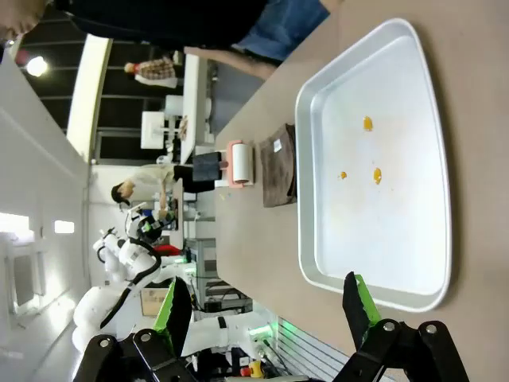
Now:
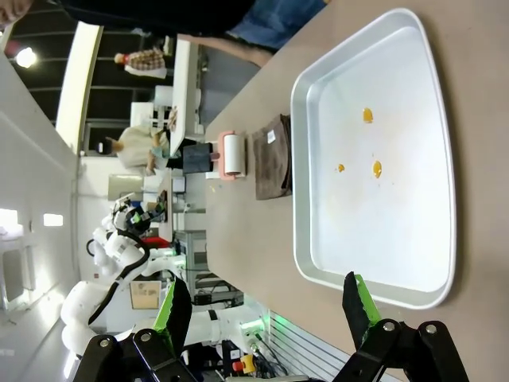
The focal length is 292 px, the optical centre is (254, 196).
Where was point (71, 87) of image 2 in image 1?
[82, 96]
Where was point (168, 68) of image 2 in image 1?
[178, 78]
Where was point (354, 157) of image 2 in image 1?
[355, 165]
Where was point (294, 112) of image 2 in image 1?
[299, 122]
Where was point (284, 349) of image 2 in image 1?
[291, 355]
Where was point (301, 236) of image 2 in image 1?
[305, 242]
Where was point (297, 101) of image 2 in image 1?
[302, 111]
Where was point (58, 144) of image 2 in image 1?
[69, 152]
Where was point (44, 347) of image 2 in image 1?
[54, 351]
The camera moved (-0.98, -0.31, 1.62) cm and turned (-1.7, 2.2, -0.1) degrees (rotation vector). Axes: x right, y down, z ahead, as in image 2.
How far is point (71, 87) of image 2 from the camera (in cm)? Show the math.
Match in image 1: (82, 96)
Lens distortion: too large to triangulate
Depth by eye ≈ 455.3 cm
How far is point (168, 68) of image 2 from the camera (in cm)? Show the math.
Match in image 1: (178, 78)
Lens distortion: too large to triangulate
Depth by eye ≈ 432.1 cm
